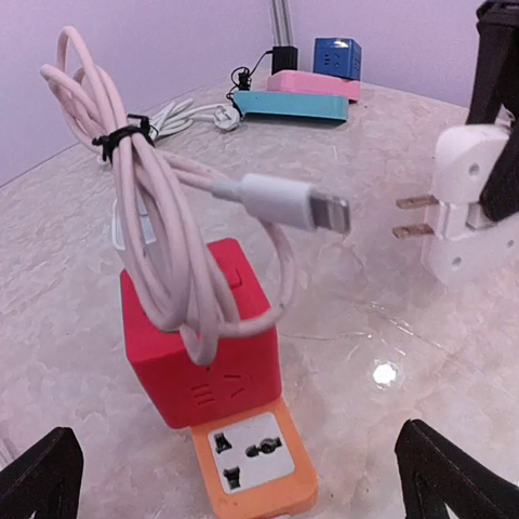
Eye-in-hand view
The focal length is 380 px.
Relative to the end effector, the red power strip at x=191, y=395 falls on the left.
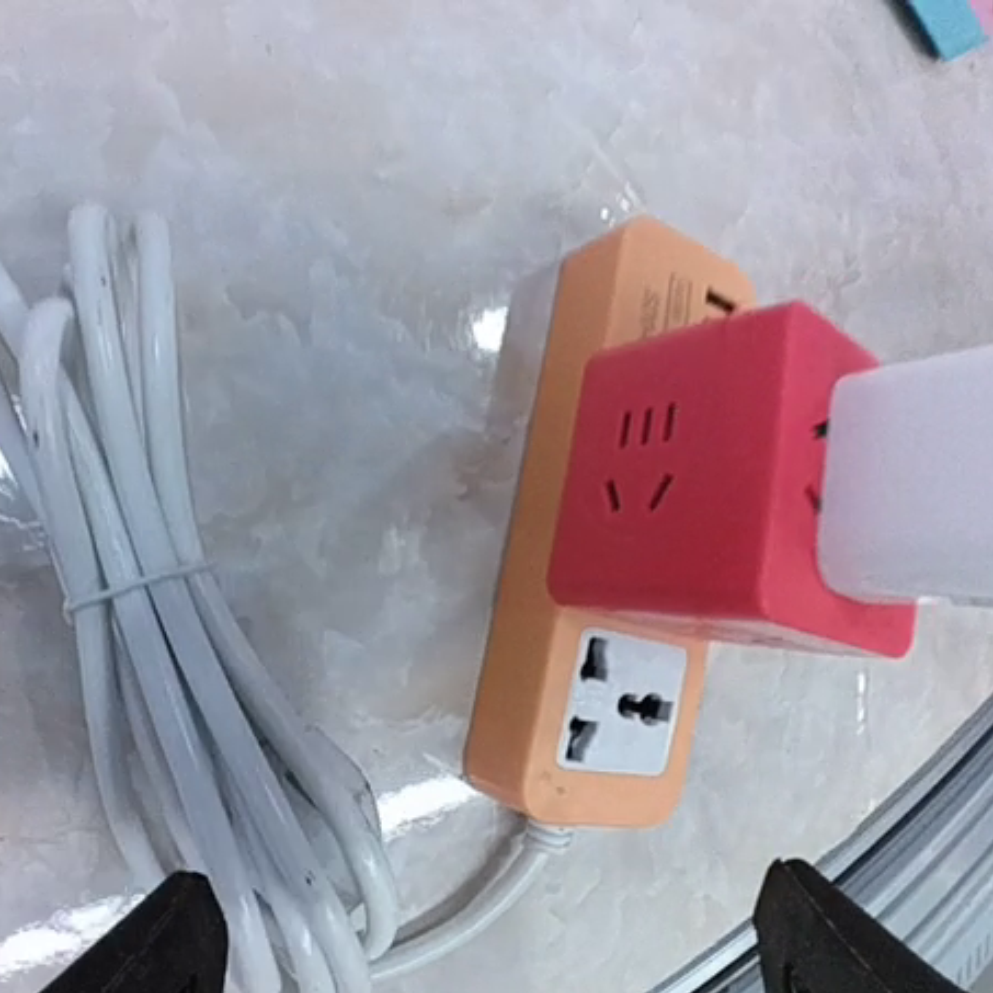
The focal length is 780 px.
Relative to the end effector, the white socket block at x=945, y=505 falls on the right.
